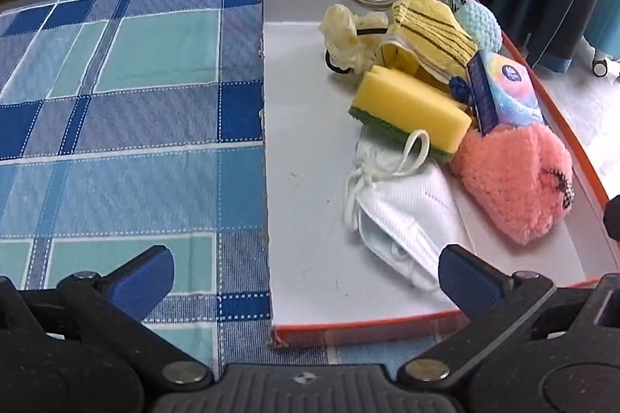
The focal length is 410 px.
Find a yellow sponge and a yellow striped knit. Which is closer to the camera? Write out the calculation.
Yellow sponge: pixel (411, 112), depth ≈ 23.0 cm
Yellow striped knit: pixel (429, 35), depth ≈ 29.8 cm
Compare the depths: 23.0 < 29.8
Closer: yellow sponge
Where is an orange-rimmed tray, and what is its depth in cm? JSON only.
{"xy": [309, 192], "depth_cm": 27.5}
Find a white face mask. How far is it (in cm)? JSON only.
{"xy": [409, 214], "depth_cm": 22.3}
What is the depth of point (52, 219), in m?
0.245
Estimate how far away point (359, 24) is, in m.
0.334
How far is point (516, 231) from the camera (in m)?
0.228
